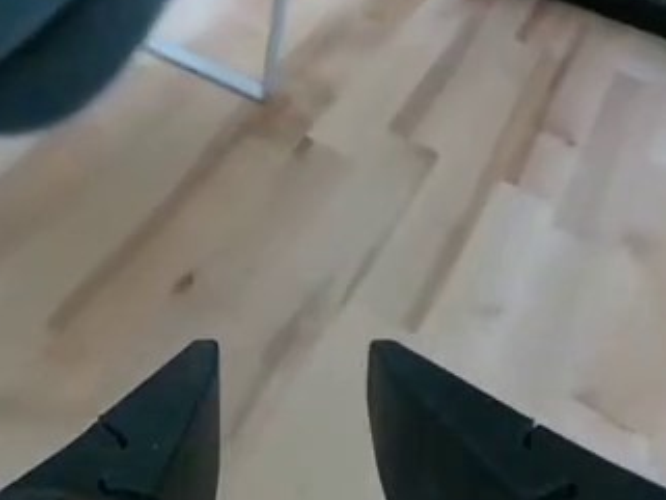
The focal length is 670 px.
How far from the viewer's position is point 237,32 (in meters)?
0.605

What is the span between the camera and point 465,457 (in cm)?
7.3

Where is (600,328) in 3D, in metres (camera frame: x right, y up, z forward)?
(0.177, -0.053, 0.478)

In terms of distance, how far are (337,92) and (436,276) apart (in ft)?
0.650

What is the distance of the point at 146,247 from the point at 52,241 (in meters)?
0.060

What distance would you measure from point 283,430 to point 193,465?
30.8 cm

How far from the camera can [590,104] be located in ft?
2.135

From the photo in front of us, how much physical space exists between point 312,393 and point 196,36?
353 mm

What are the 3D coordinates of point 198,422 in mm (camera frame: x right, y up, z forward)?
(-16, -20, 78)

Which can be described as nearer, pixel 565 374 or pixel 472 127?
pixel 565 374

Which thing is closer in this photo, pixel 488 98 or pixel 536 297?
pixel 536 297

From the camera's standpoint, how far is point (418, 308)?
1.482 ft

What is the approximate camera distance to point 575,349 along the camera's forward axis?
461 mm

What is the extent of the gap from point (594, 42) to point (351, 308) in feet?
1.501

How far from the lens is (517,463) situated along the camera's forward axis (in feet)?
0.225

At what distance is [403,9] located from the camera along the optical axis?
0.692 meters

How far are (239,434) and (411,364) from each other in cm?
29.0

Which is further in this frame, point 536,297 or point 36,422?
point 536,297

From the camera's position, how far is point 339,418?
38.9 centimetres

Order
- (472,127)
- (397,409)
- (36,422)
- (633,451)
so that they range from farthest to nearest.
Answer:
1. (472,127)
2. (633,451)
3. (36,422)
4. (397,409)

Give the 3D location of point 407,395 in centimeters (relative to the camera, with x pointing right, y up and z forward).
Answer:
(0.9, -1.8, 8.7)

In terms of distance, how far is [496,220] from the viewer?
0.522m

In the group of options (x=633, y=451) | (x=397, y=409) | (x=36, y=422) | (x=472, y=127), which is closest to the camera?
(x=397, y=409)
